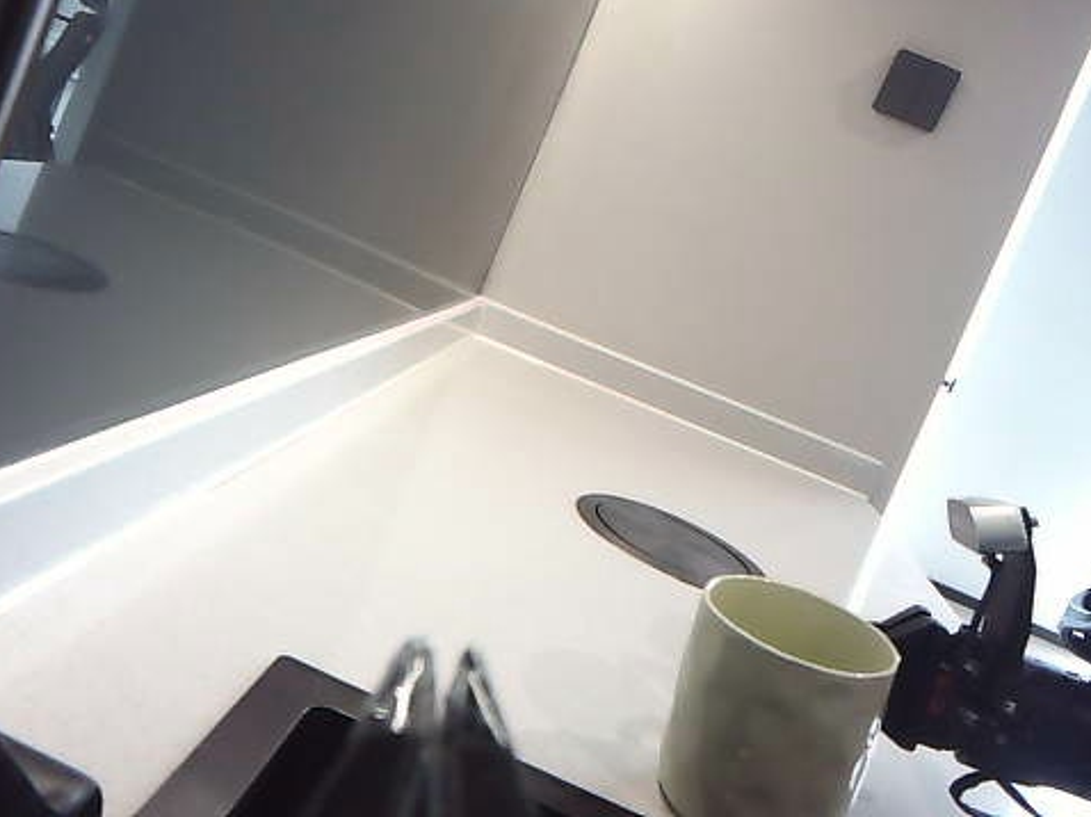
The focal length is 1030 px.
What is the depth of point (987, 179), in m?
1.326
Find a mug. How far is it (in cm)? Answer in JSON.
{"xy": [777, 701], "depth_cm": 44.0}
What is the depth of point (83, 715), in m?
0.377
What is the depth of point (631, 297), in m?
1.402
